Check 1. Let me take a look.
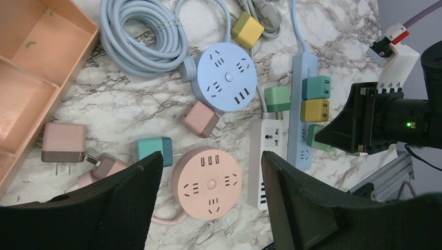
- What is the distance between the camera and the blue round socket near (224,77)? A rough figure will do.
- 35 cm.
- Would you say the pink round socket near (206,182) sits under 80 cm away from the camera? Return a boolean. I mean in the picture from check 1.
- True
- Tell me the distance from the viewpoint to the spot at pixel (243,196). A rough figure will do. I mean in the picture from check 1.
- 40 cm.
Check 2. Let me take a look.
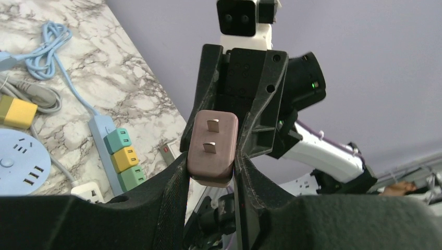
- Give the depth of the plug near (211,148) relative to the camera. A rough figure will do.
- 13 cm.
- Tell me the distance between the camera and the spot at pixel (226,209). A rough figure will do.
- 57 cm.
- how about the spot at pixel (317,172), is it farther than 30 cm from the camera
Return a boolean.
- True
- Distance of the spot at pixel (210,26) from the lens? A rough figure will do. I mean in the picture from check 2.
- 74 cm.
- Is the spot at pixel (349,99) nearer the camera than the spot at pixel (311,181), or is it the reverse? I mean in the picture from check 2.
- The spot at pixel (311,181).
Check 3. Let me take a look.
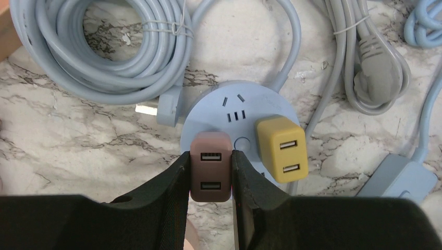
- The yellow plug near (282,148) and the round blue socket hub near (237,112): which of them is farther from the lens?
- The round blue socket hub.
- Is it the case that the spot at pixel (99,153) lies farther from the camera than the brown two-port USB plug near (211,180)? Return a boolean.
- True
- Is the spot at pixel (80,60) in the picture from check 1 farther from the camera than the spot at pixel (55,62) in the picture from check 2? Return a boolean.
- False
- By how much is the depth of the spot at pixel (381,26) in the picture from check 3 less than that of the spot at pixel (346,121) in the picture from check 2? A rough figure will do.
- 52 cm.
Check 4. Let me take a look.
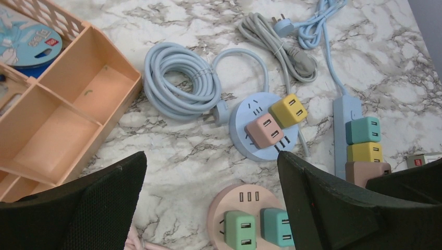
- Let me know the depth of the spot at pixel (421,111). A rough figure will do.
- 51 cm.
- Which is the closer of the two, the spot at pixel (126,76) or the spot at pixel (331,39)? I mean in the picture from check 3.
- The spot at pixel (126,76).
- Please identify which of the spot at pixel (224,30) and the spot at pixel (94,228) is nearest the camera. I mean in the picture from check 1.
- The spot at pixel (94,228).
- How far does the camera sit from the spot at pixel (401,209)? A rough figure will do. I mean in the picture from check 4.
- 5 cm.
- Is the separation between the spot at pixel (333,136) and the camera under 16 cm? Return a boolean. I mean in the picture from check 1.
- False
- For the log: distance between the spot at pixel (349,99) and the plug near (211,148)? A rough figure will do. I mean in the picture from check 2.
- 72 cm.
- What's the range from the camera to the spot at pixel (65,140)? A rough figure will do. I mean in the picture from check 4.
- 27 cm.
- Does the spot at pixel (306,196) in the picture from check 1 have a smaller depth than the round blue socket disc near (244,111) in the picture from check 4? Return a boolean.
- True
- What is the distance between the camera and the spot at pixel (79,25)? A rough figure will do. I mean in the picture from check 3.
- 18 cm.
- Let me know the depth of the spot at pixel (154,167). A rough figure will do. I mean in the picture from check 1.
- 13 cm.
